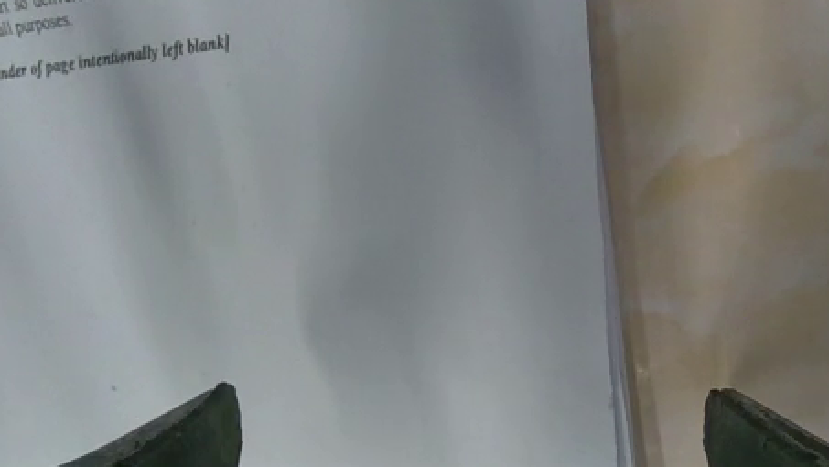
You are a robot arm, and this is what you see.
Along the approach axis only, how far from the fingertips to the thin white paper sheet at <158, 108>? Something like 5.2 cm.
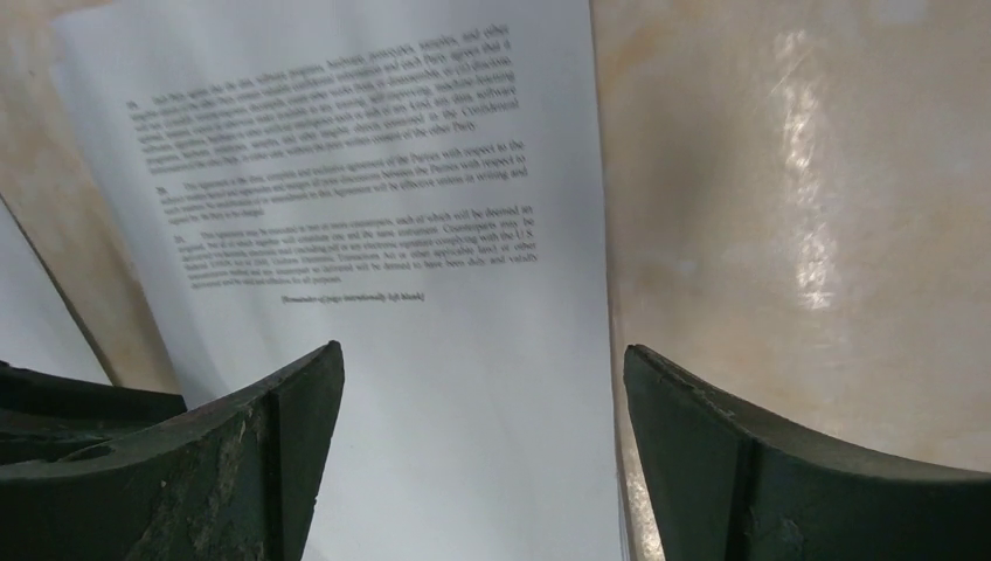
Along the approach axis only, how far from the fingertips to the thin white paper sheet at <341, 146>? Something like 7.6 cm.
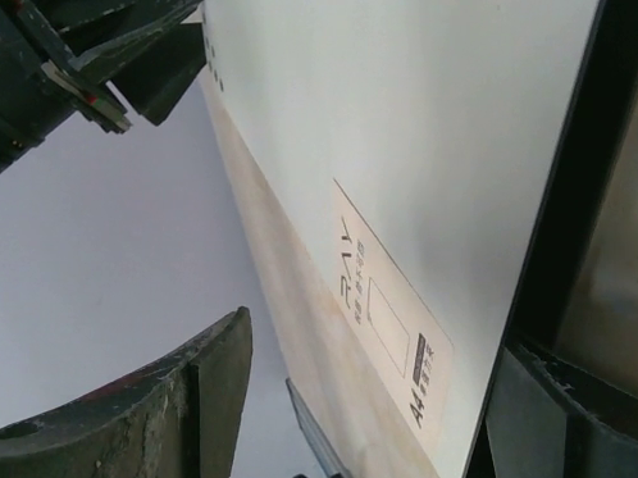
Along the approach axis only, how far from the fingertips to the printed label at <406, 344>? Something like 0.5 cm.
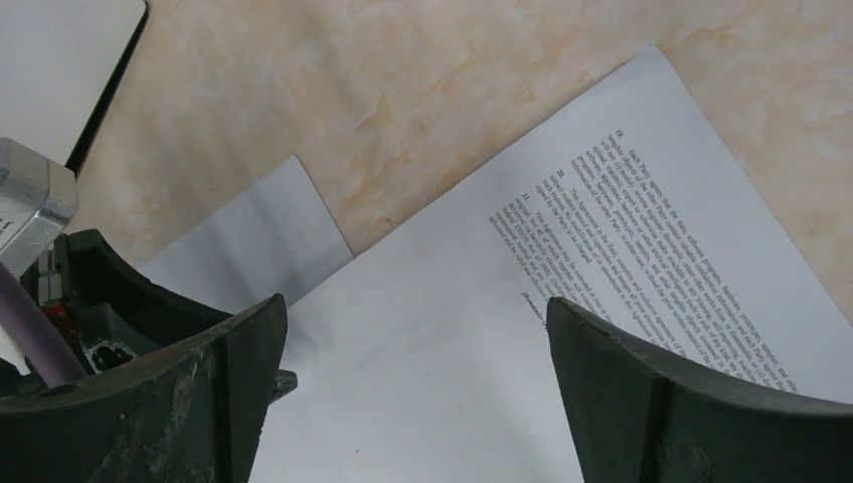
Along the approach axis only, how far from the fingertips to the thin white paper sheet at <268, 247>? Something like 10.1 cm.
